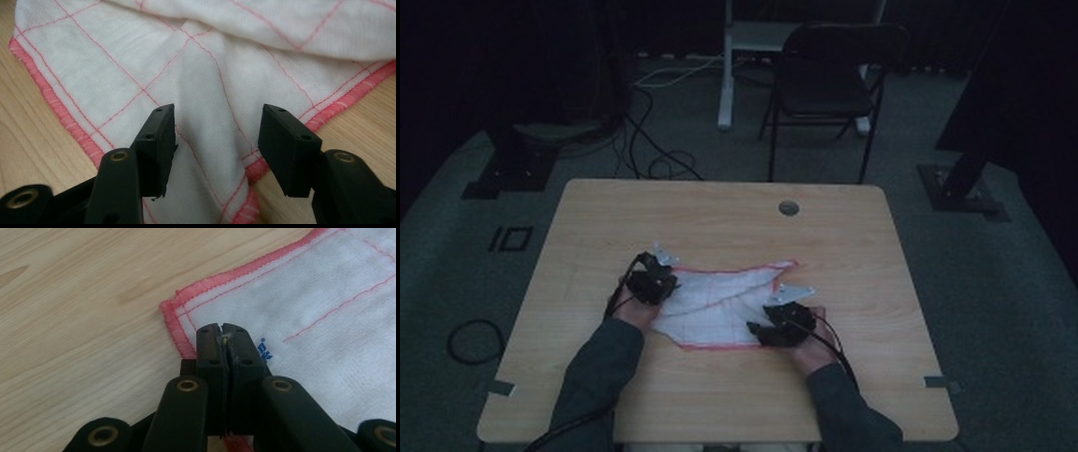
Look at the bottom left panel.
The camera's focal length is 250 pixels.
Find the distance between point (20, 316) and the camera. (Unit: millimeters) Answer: Approx. 131 millimeters.
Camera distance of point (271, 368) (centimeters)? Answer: Approx. 11.0 centimeters.
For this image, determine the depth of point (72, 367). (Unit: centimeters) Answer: Approx. 11.8 centimeters.
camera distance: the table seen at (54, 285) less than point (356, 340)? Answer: Nope.
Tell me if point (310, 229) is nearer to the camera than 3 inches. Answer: Nope.
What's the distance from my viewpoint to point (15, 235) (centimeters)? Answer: Approx. 15.2 centimeters.
